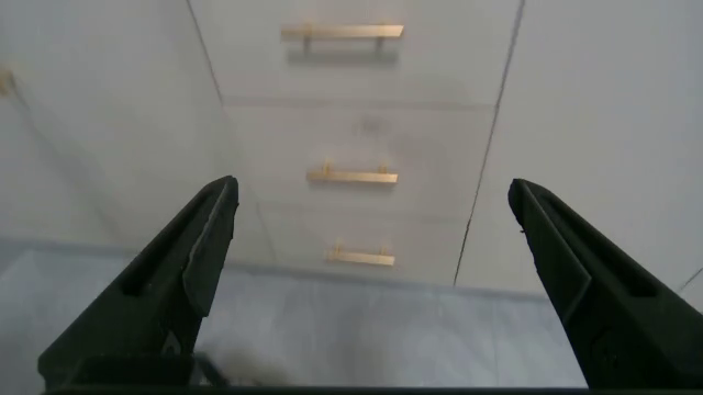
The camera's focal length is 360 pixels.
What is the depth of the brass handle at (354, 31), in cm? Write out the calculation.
Real span: about 14.9 cm
Endpoints: (281, 31), (402, 31)
Span in the image = 402 - 281 = 121 px
Distance from the camera = focal length * real span / span in the image = 360 * 14.9 / 121 = 44.3 cm
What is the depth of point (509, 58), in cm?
44.1
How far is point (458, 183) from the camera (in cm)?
60.0
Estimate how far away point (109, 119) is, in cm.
62.1
